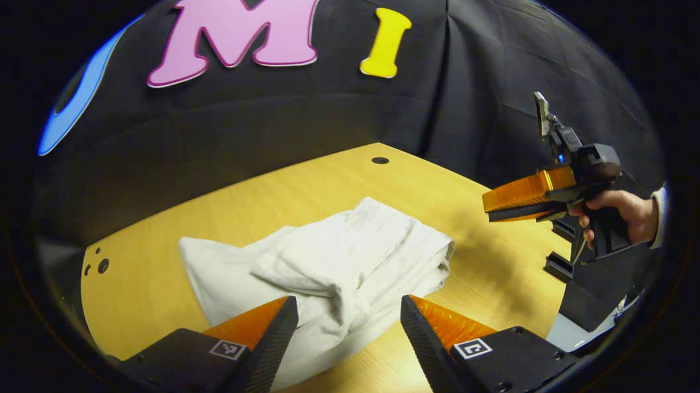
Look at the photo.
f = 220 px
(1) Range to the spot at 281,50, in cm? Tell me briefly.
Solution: Looking through the camera, the spot at 281,50 is about 32.1 centimetres away.
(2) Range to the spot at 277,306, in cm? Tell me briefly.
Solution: Looking through the camera, the spot at 277,306 is about 11.4 centimetres away.
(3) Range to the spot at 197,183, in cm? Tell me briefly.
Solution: Looking through the camera, the spot at 197,183 is about 42.8 centimetres away.
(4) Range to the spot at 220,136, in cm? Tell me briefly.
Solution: Looking through the camera, the spot at 220,136 is about 39.4 centimetres away.
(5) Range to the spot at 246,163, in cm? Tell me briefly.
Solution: Looking through the camera, the spot at 246,163 is about 49.6 centimetres away.
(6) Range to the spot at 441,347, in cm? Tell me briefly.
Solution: Looking through the camera, the spot at 441,347 is about 6.5 centimetres away.
